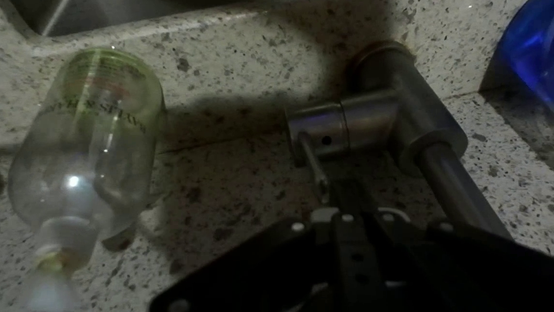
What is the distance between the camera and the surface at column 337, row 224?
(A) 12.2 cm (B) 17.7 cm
A
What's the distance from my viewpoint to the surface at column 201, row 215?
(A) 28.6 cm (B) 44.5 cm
A
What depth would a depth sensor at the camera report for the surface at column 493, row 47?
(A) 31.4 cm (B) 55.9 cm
A
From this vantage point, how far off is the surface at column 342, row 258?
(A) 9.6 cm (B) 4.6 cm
A
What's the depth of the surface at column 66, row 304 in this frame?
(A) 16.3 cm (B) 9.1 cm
A
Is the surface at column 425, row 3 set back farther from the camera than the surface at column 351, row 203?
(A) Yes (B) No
A
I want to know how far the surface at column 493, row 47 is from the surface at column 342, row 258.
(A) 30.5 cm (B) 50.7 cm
A
